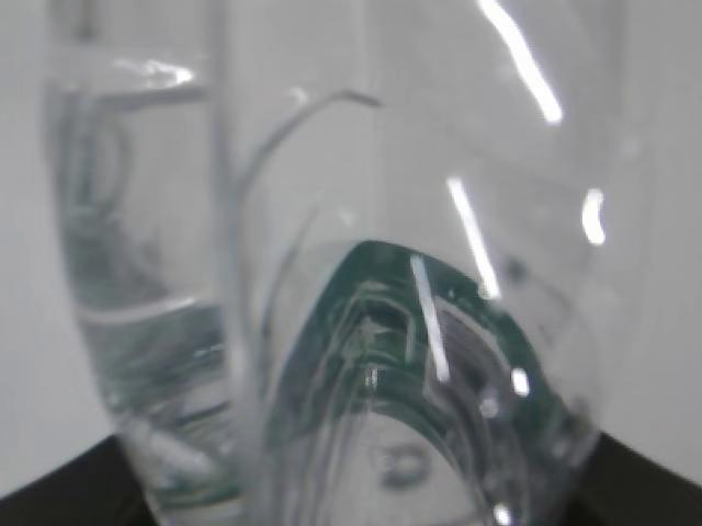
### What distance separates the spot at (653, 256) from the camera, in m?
0.320

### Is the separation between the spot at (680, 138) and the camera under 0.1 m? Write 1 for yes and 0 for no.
0

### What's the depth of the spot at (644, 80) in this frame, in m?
0.324

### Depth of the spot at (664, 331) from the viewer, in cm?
31.4

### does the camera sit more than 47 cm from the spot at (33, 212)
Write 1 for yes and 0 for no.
0

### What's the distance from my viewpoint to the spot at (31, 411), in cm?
35.4

